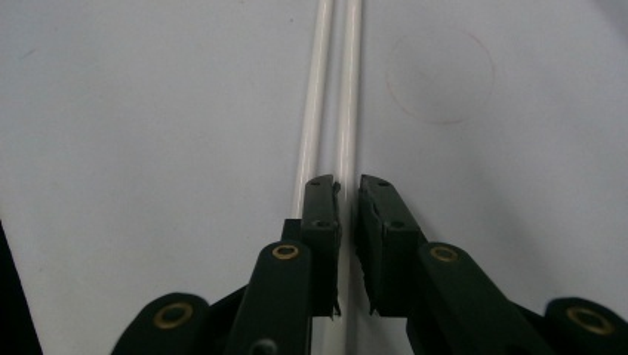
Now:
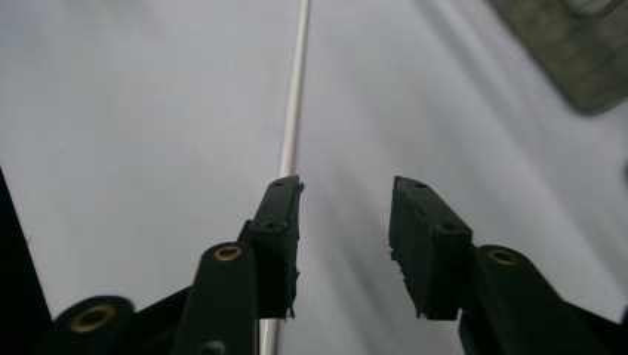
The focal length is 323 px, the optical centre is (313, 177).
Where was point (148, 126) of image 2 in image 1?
[140, 27]
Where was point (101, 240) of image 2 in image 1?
[76, 165]
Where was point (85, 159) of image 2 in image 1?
[58, 66]
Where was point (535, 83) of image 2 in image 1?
out of view
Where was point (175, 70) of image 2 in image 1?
out of view
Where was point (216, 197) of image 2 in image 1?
[225, 111]
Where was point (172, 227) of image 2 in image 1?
[167, 148]
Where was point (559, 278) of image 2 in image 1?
out of view
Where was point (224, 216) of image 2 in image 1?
[234, 135]
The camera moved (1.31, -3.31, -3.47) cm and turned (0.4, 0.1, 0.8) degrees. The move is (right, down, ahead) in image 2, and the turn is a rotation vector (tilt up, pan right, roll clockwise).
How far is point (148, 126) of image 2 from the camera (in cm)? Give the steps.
Match in image 1: (140, 27)
Lens distortion: small
Without the rotation = (140, 27) rotated by (-0.4, -0.1, -0.8) degrees = (138, 32)
Shift in y = 32 - 126 = -94 px
Pixels from centre = 32 - 177 = -145 px
Depth = (focal length · move down - pixels from centre · move ahead) / shift = (323 · (-3.31) - (-145) · (-3.47)) / (-94) = (-1069.13 - 503.15) / (-94) = -1572.28 / (-94) = 16.7 cm
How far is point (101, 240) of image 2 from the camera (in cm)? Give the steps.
Match in image 1: (76, 165)
Lens distortion: small
Without the rotation = (76, 165) rotated by (-0.4, -0.1, -0.8) degrees = (75, 171)
Shift in y = 171 - 240 = -69 px
Pixels from centre = 171 - 177 = -6 px
Depth = (focal length · move down - pixels from centre · move ahead) / shift = (323 · (-3.31) - (-6) · (-3.47)) / (-69) = (-1069.13 - 20.82) / (-69) = -1089.95 / (-69) = 15.8 cm
